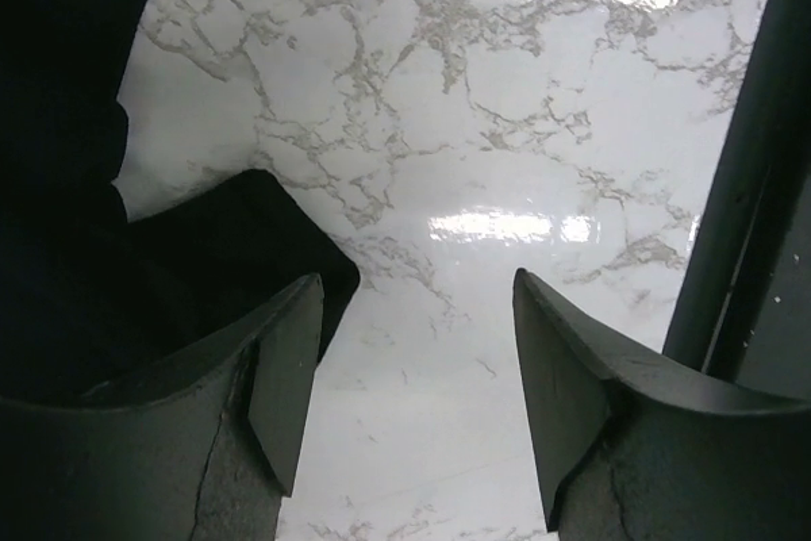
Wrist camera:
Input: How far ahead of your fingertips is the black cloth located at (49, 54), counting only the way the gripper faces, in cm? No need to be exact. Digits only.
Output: 6
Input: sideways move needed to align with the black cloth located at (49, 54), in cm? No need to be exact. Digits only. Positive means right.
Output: -11
